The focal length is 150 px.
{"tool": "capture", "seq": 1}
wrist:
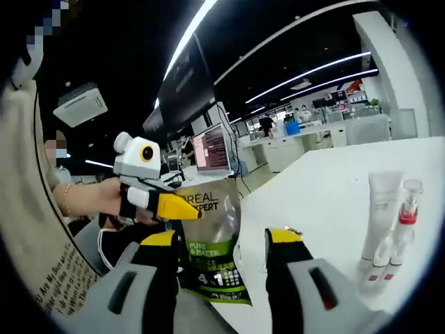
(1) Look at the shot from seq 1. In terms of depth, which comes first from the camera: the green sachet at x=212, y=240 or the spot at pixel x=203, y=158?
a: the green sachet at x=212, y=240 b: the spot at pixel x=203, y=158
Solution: a
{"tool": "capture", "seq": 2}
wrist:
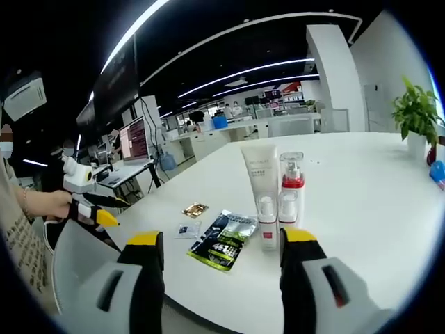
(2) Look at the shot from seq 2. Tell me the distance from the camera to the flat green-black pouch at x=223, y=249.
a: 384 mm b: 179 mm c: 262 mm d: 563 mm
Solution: c
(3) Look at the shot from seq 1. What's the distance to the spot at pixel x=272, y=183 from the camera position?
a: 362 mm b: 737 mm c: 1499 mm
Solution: b
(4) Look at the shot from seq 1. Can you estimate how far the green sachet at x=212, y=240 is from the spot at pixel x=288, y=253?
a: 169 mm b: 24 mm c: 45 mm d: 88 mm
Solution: d
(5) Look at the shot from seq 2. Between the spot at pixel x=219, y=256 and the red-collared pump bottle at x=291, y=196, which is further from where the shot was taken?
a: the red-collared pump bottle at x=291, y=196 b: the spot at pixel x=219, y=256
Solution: b
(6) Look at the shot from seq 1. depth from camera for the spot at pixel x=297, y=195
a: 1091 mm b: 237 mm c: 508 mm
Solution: c
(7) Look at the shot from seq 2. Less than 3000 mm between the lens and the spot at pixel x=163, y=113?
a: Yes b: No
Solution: b
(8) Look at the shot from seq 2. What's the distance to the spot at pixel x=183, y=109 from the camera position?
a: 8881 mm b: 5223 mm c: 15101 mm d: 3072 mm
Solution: b
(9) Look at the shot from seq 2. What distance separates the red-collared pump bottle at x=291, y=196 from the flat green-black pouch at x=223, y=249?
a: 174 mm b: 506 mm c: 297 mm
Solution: a
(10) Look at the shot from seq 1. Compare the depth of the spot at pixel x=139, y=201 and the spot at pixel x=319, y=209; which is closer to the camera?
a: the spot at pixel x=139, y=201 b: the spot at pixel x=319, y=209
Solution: a
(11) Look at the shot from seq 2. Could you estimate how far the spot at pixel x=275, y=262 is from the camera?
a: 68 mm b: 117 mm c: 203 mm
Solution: c
